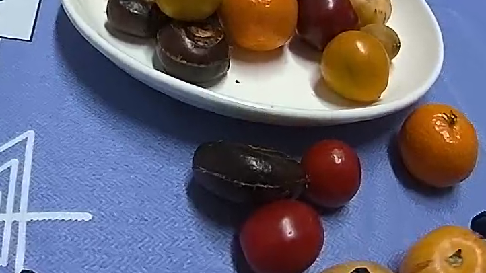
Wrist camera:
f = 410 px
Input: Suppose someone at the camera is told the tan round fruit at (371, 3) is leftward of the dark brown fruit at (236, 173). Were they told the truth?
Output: no
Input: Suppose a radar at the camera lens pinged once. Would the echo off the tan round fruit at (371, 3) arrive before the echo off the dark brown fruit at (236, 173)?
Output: no
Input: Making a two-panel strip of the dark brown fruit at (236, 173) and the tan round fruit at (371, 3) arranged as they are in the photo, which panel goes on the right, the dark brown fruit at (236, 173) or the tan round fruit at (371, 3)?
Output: the tan round fruit
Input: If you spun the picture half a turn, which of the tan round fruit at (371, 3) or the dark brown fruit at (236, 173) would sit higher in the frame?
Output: the dark brown fruit
